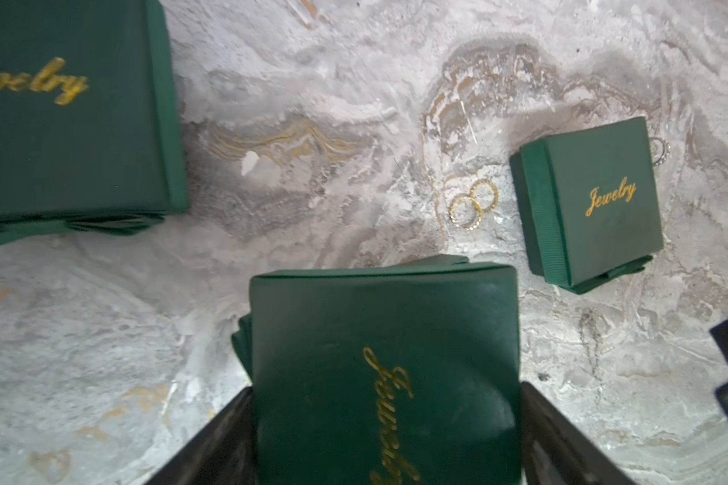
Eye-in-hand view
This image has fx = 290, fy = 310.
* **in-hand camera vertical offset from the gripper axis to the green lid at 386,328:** Up 30 millimeters
